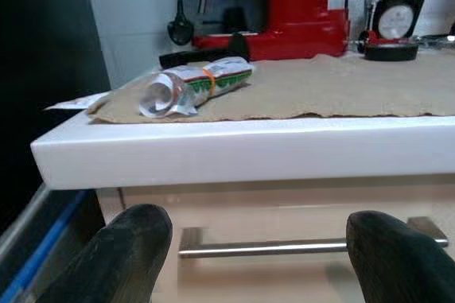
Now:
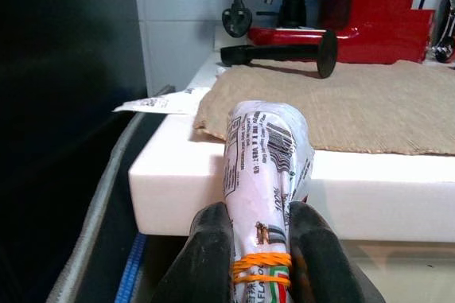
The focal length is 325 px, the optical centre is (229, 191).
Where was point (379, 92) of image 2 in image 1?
[275, 80]
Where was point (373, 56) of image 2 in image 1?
[296, 52]
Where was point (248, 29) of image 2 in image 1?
[191, 37]
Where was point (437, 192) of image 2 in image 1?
[250, 140]
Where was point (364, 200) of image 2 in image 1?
[201, 149]
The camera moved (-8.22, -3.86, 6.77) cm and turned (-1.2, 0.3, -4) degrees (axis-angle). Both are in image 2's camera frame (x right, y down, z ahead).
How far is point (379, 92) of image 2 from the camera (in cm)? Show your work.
Match in image 1: (275, 80)
Lens distortion: small
Corrected for the turn = (275, 80) rotated by (1.2, -0.3, 4) degrees = (282, 76)
Parallax in x = 282 - 379 = -97 px
Pixels from centre = 282 - 229 = 53 px
Depth = (focal length * move right - pixels from centre * move ahead) / parallax = (325 * (-8.22) - 53 * 6.77) / (-97) = (-2671.5 - 358.81) / (-97) = -3030.31 / (-97) = 31.2 cm
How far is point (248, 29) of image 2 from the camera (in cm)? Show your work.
Match in image 1: (191, 37)
Lens distortion: small
Corrected for the turn = (191, 37) rotated by (1.2, -0.3, 4) degrees = (200, 26)
Parallax in x = 200 - 248 = -48 px
Pixels from centre = 200 - 229 = -29 px
Depth = (focal length * move right - pixels from centre * move ahead) / parallax = (325 * (-8.22) - (-29) * 6.77) / (-48) = (-2671.5 - (-196.33)) / (-48) = -2475.17 / (-48) = 51.6 cm
